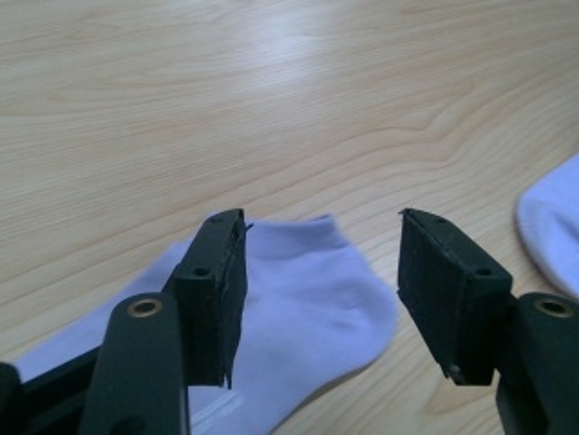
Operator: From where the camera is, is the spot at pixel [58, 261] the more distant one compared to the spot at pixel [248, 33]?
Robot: no
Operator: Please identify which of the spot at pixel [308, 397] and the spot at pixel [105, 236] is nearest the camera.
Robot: the spot at pixel [308, 397]
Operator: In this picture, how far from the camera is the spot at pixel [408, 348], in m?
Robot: about 0.169 metres
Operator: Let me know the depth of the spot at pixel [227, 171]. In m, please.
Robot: about 0.206 metres
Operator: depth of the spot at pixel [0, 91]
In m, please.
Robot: about 0.216 metres
